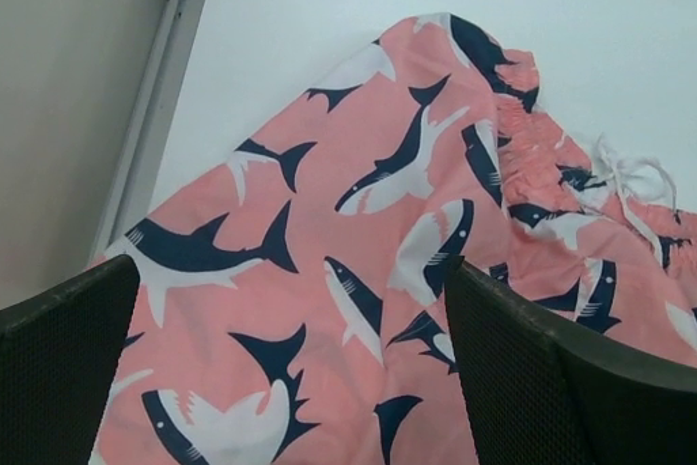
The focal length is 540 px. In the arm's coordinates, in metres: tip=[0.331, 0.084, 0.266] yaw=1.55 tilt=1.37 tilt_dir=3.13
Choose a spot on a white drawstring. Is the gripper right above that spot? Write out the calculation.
White drawstring: at (621, 167)
Where the gripper would land: (327, 399)
Offset right in the image ≈ 0.243 m
Offset up in the image ≈ 0.176 m
Image right, in the arm's axes = (cos(yaw), sin(yaw)) = (cos(1.55), sin(1.55)) = (0.021, 1.000)
Image up, in the arm's axes = (-sin(yaw), cos(yaw)) = (-1.000, 0.021)
Move = offset right × image right + offset up × image up = 0.243 × (0.021, 1.000) + 0.176 × (-1.000, 0.021) = (-0.171, 0.247) m
Target = tip + move = (0.331, 0.084) + (-0.171, 0.247) = (0.160, 0.331) m
Distance to move = √((-0.171)² + 0.247²) = 0.300 m
Lined up (within 0.02 m)? 0.300 ≥ 0.02, so no
